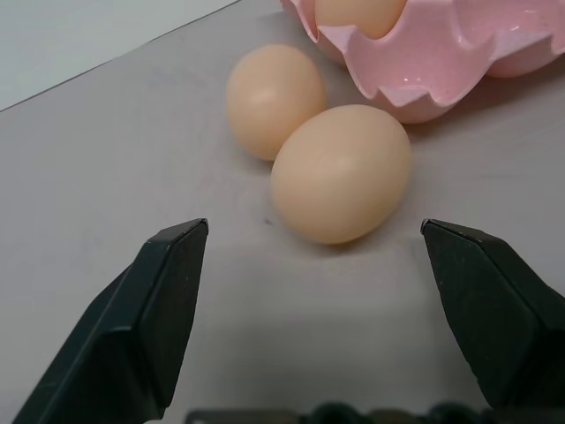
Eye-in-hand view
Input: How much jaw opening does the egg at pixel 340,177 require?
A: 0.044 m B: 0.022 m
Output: A: 0.044 m
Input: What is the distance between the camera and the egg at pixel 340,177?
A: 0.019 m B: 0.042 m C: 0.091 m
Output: C: 0.091 m
